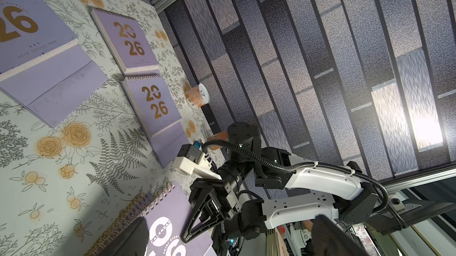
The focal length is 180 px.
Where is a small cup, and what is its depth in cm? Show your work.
Location: (199, 96)
Edge pixels: (193, 87), (203, 105)
Size in the image = √((203 − 193)² + (105 − 87)²) = 21 px
Real size ≈ 7.1 cm
Distance = focal length × real size ÷ size in the image = 180 × 7.1 ÷ 21 = 60.9 cm
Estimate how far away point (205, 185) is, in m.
0.347
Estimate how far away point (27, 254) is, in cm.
20.3
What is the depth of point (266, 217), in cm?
50.6
